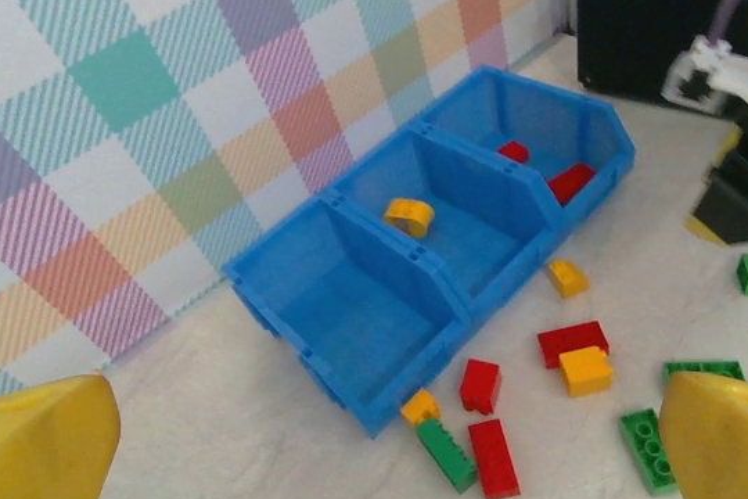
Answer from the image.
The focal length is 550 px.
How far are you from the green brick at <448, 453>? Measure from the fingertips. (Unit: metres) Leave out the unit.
0.449

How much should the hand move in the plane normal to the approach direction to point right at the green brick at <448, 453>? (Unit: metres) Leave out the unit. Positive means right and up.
[0.059, -0.352]

